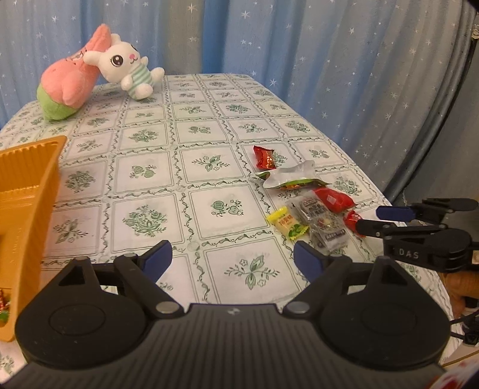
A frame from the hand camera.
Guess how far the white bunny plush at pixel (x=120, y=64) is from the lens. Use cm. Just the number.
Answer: 38.2
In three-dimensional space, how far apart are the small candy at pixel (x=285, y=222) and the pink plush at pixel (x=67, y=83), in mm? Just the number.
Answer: 469
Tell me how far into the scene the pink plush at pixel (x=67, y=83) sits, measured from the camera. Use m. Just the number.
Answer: 0.316
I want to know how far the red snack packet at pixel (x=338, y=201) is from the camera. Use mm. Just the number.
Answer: 270
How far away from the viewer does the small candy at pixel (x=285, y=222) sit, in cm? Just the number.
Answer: 25.4
